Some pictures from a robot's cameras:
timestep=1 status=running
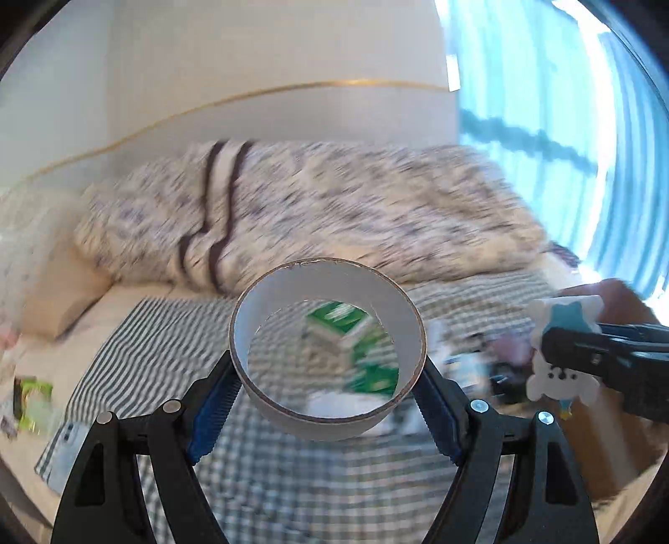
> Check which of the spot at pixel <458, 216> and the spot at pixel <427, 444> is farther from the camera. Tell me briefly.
The spot at pixel <458, 216>, it's more distant.
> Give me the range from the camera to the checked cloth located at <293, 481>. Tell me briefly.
It's roughly 23.1 cm from the lens.
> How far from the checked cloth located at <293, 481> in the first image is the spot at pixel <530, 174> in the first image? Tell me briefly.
Approximately 185.5 cm.
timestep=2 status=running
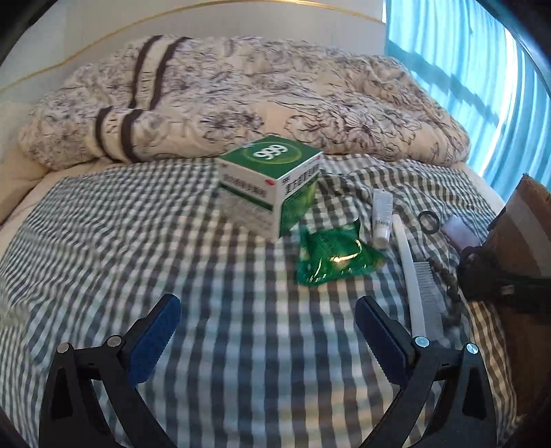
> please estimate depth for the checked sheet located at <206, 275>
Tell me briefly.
Roughly 18.8 cm from the viewpoint.
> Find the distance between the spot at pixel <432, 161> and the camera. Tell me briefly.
Looks like 35.3 cm.
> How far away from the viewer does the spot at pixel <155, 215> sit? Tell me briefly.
24.8 cm.
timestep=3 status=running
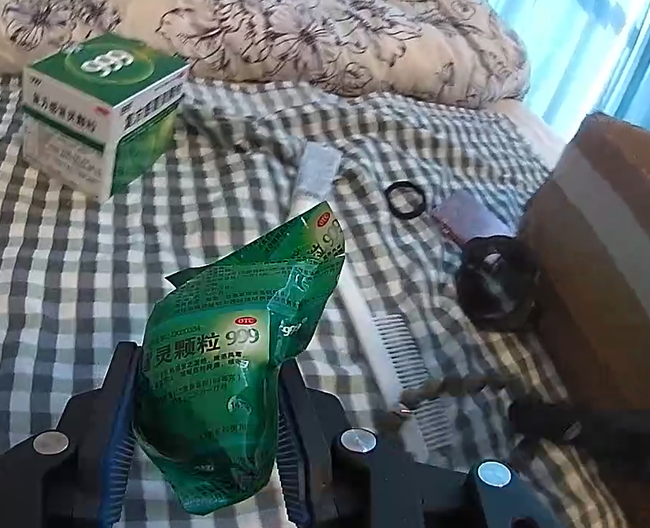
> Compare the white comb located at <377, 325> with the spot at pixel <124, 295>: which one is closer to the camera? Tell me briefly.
The spot at pixel <124, 295> is the nearer one.
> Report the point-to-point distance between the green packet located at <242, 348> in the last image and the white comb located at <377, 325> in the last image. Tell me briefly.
approx 18.4 cm
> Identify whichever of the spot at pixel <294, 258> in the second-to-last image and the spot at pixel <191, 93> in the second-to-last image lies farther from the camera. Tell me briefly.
That's the spot at pixel <191, 93> in the second-to-last image.
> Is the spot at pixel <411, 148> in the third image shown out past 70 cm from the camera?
no
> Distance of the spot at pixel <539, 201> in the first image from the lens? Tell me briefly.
It's 121.0 cm away.
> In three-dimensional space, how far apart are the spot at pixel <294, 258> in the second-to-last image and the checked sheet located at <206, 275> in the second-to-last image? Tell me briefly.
Around 8.5 cm.
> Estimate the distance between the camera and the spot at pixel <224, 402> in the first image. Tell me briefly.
I'd estimate 8.9 cm.
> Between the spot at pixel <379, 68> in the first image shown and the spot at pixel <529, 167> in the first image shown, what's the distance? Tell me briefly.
I get 108.6 cm.
